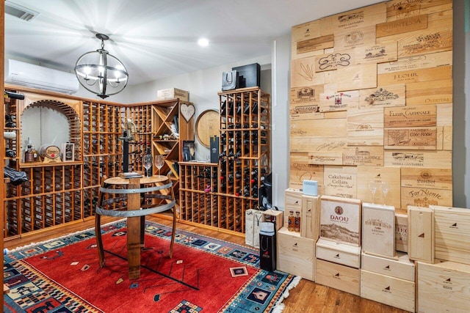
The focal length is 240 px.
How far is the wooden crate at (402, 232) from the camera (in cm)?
206.1
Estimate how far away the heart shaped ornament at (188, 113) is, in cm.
427.3
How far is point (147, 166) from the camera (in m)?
2.59
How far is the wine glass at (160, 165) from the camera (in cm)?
271.9
